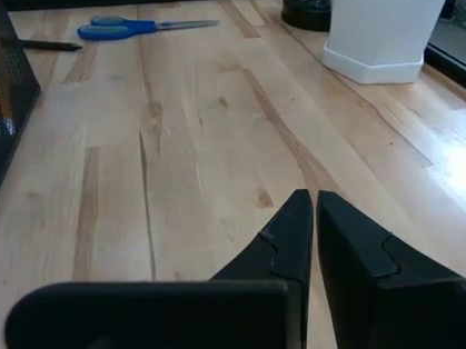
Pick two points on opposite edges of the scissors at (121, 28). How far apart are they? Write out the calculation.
Physical size ≈ 15.1 cm
Opposite edges: (79, 28), (191, 28)
Size in pixels = 191 − 79 = 112 px
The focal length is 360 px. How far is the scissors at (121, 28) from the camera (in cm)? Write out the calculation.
Distance = focal length × physical size / size in pixels = 360 × 15.1 / 112 = 48.5 cm
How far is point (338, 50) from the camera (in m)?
0.425
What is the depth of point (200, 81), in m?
0.405
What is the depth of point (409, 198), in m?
0.269
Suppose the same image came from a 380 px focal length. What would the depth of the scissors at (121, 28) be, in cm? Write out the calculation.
Distance = focal length × physical size / size in pixels = 380 × 15.1 / 112 = 51.2 cm
